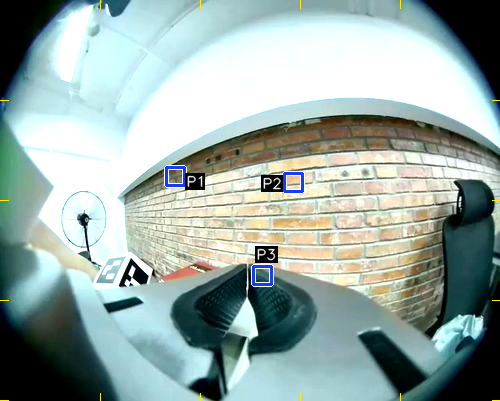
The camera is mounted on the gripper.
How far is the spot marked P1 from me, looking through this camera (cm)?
74.7cm.
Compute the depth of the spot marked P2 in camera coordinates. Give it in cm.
43.3cm.
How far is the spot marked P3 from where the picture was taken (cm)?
8.3cm.
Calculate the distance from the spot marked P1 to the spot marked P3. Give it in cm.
89.1cm.
